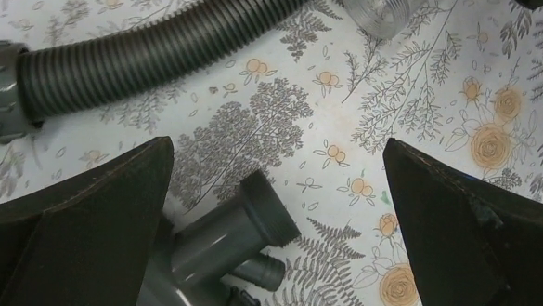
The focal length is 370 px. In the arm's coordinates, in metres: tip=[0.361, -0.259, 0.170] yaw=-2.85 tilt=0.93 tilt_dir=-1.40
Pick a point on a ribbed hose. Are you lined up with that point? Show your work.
Ribbed hose: at (90, 73)
Going straight down, the gripper lands at: (252, 132)
Gap right in the image ~ -0.107 m
Gap up in the image ~ 0.039 m
Image right, in the arm's axes = (cos(yaw), sin(yaw)) = (cos(-2.85), sin(-2.85)) = (-0.958, -0.287)
Image up, in the arm's axes = (-sin(yaw), cos(yaw)) = (0.287, -0.958)
Move = gap right * image right + gap up * image up = -0.107 * (-0.958, -0.287) + 0.039 * (0.287, -0.958) = (0.114, -0.007) m
Target = tip + move = (0.361, -0.259) + (0.114, -0.007) = (0.475, -0.266) m
Distance to move = sqrt(0.114**2 + (-0.007)**2) = 0.114 m
Lined up (within 0.02 m)? 0.114 >= 0.02, so no
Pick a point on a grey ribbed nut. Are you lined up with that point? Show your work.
Grey ribbed nut: at (12, 125)
Going straight down, the gripper lands at: (252, 132)
Gap right in the image ~ -0.151 m
Gap up in the image ~ 0.006 m
Image right, in the arm's axes = (cos(yaw), sin(yaw)) = (cos(-2.85), sin(-2.85)) = (-0.958, -0.287)
Image up, in the arm's axes = (-sin(yaw), cos(yaw)) = (0.287, -0.958)
Move = gap right * image right + gap up * image up = -0.151 * (-0.958, -0.287) + 0.006 * (0.287, -0.958) = (0.146, 0.038) m
Target = tip + move = (0.361, -0.259) + (0.146, 0.038) = (0.507, -0.221) m
Distance to move = sqrt(0.146**2 + 0.038**2) = 0.151 m
Lined up (within 0.02 m)? 0.151 >= 0.02, so no
